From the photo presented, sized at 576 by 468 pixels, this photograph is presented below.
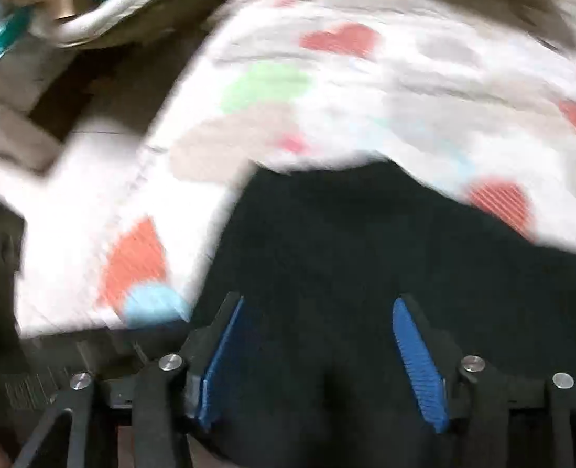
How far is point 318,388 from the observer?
0.191 meters

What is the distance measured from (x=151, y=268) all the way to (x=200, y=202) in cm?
7.1

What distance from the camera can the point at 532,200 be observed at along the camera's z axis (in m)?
0.212

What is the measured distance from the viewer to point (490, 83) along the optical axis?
26.1 cm

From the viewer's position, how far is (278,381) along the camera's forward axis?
0.197 m

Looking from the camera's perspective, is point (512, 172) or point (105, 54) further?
point (105, 54)

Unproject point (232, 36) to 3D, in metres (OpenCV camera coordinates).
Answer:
(-0.082, -0.267, 0.378)

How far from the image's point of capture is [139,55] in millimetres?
1087

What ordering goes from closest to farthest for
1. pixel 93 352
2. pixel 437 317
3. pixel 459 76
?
pixel 93 352 < pixel 437 317 < pixel 459 76

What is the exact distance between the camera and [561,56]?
25.0cm

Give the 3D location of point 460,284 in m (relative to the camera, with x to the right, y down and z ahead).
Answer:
(0.116, 0.036, 0.194)

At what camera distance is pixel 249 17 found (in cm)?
38.9

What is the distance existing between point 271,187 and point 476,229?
0.159 m

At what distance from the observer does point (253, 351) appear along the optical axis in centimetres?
21.0

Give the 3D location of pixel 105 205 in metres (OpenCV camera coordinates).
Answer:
(-0.504, -0.070, 0.782)

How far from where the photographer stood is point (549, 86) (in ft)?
0.785

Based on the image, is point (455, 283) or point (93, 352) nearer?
point (93, 352)

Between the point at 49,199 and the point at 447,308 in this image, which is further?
the point at 49,199

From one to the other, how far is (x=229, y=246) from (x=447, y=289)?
161 mm

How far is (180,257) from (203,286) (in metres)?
0.035

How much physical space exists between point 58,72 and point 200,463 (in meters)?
1.246

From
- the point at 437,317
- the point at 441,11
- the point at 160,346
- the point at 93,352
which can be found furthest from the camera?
the point at 441,11

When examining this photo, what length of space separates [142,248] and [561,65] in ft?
1.671
